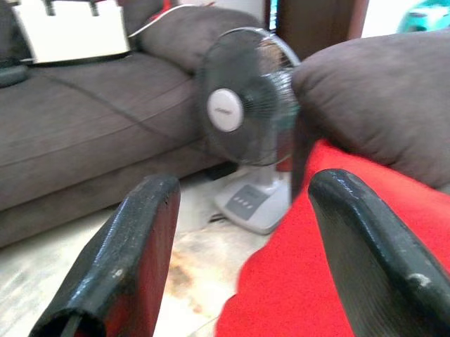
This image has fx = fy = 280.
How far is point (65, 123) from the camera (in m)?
0.693
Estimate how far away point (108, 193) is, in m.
0.858
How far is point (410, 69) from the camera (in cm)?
39.7
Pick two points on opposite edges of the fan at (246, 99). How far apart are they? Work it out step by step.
Physical span ≈ 55.7 cm
Edge pixels: (245, 227), (248, 27)
Span in the image = √((248 - 245)² + (227 - 27)²) = 200 px
